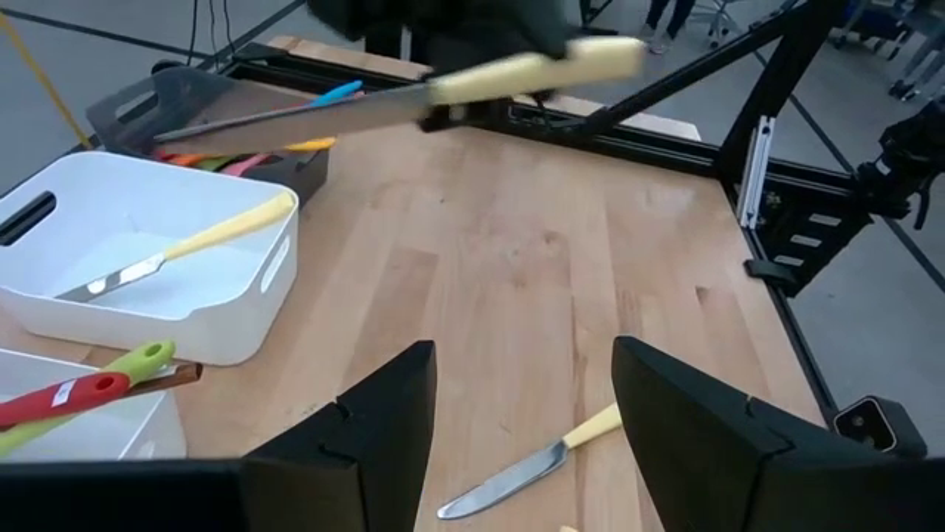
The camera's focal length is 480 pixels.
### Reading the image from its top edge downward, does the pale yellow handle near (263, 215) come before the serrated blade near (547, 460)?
Yes

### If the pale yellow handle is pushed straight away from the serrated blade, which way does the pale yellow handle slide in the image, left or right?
Left

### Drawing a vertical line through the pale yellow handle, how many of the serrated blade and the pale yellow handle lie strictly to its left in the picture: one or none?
None

